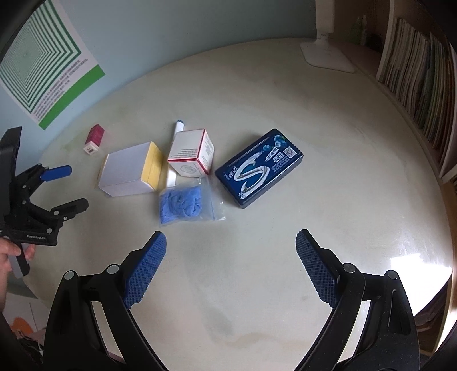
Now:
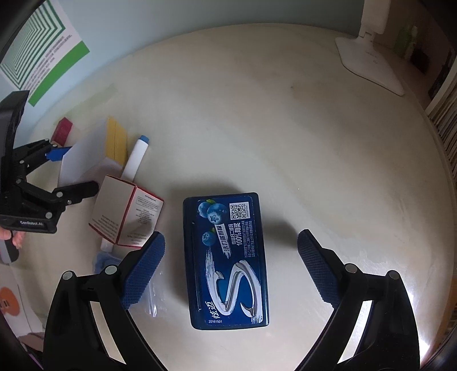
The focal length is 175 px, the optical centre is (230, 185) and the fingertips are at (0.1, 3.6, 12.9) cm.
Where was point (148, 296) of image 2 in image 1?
[208, 209]
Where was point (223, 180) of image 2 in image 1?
[246, 131]
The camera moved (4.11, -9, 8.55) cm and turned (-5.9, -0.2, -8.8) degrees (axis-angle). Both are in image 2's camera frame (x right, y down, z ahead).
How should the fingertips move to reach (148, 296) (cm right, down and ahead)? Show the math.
Same point in image 1: (208, 209)
Lens distortion: too large to triangulate
Depth by eye ~ 11.5 cm
Right of the camera ~ -7.0 cm
Down from the camera ~ 9.5 cm
Offset = (right, down, depth) - fingertips = (-7.0, 9.5, 11.5) - (0.1, 3.6, 12.9) = (-7.1, 5.9, -1.4) cm
If I closed now, would that point be between the fingertips? no
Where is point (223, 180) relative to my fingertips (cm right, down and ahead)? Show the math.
Same point in image 1: (246, 131)
Lens distortion: small
Corrected for the turn = (246, 131) rotated by (5.9, 0.2, 8.8) degrees = (257, 114)
Shift in y = 114 - 180 = -66 px
Pixels from centre = 114 - 185 = -71 px
Depth = (focal length * move down - pixels from centre * move ahead) / shift = (175 * (-9) - (-71) * 8.55) / (-66) = (-1575 - (-607.05)) / (-66) = -967.95 / (-66) = 14.7 cm
Right of the camera = (x - centre x) * depth / focal length = (223 - 230) * 14.7 / 175 = -0.6 cm
Down from the camera = (y - centre y) * depth / focal length = (180 - 185) * 14.7 / 175 = -0.4 cm
Offset = (right, down, depth) - fingertips = (-0.6, -0.4, 14.7) - (0.1, 3.6, 12.9) = (-0.7, -4.0, 1.8) cm
If I closed now, would that point be between the fingertips? no
